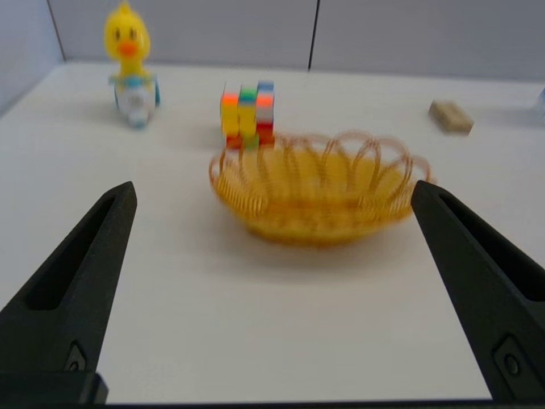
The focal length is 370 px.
(1) How long would a straight line from pixel (460, 24) to the colour cube @ (248, 114) be (centimetres)? Write numbers in words.
Solution: forty centimetres
(2) Is the colour cube @ (248, 114) further back in the scene than pixel (434, 392)? True or false?
Solution: true
(3) quick q: the wicker basket @ (319, 196) under 80 centimetres from the cam? True or false?
Solution: true
(4) Estimate the true distance between the wicker basket @ (319, 196) and pixel (434, 392). Measure in centimetres. Write numbers in words.
Solution: eighteen centimetres
(5) Looking at this photo, what's the depth of pixel (128, 126) (centimetres)? Write numbers in words.
Solution: forty-five centimetres
(6) Now find how far pixel (478, 231) is from pixel (128, 126). Measure in centimetres. Write numbers in words.
Solution: forty-three centimetres
(7) quick check: pixel (460, 24) or pixel (478, 231) closer to cam?
Solution: pixel (478, 231)
